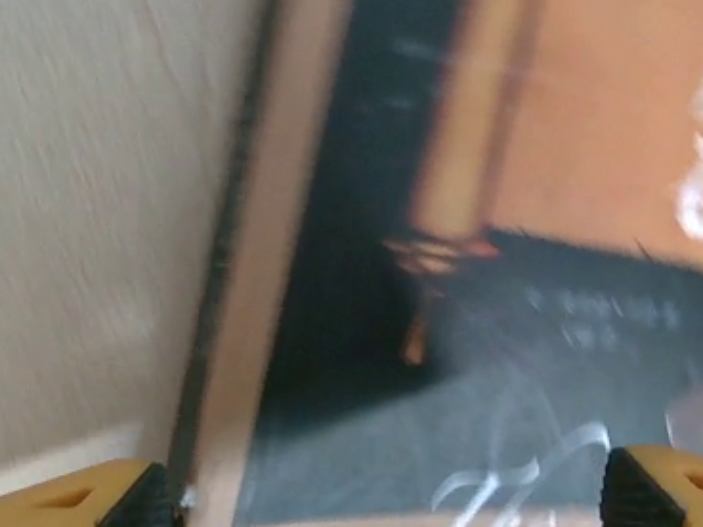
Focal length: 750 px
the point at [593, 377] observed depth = 11.5 centimetres
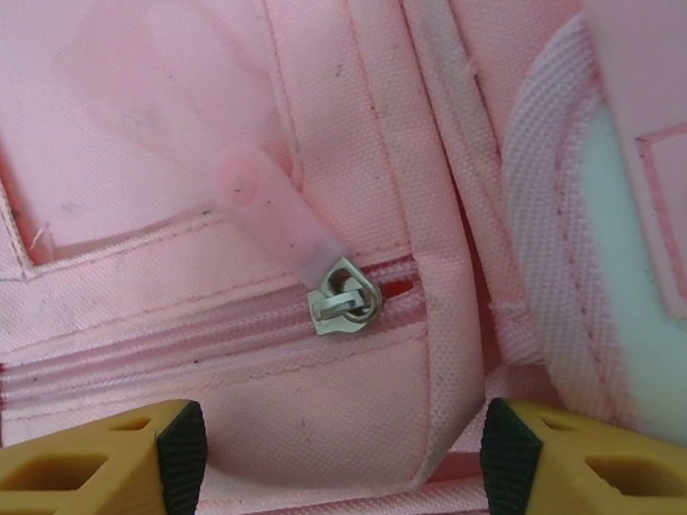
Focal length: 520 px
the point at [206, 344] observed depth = 10.7 centimetres
